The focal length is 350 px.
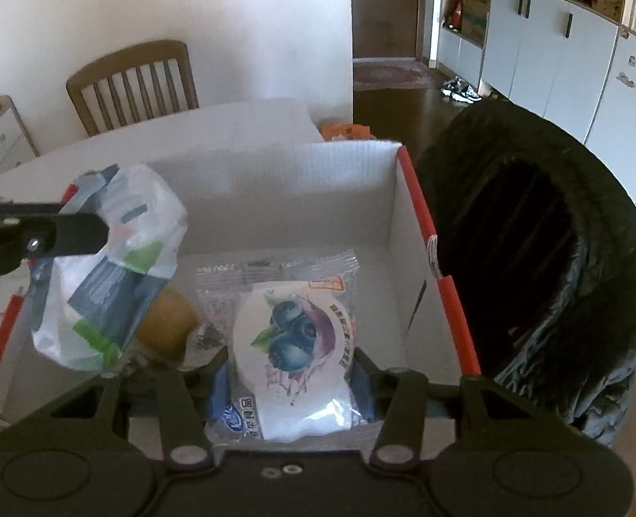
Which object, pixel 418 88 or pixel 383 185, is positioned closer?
pixel 383 185

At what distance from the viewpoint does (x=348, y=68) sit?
1.160 metres

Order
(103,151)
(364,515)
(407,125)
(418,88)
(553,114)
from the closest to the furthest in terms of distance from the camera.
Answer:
(364,515) → (103,151) → (553,114) → (407,125) → (418,88)

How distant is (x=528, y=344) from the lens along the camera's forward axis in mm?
383

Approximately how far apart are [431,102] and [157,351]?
2.438 metres

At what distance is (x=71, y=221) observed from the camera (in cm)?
11.9

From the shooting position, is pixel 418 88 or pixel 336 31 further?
pixel 418 88

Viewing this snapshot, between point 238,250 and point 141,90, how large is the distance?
3.431 ft

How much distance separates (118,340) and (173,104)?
3.765ft

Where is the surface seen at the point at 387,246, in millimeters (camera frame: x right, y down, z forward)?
(65, -12, 323)

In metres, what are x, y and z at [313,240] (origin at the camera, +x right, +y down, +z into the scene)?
(-0.004, -0.017, 0.321)

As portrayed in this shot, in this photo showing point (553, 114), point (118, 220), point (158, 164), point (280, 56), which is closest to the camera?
point (118, 220)

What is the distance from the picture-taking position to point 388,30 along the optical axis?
245.1 centimetres

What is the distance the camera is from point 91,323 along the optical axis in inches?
5.61

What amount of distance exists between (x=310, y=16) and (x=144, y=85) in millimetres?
613

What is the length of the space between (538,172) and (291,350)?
451mm

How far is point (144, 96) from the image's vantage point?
1.027 metres

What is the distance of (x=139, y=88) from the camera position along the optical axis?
39.59 inches

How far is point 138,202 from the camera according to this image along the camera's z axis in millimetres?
148

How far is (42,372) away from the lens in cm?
18.6

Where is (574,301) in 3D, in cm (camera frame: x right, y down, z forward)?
(32.4, 4.9, 35.0)

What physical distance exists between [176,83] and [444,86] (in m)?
1.949

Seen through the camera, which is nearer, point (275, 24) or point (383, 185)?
point (383, 185)
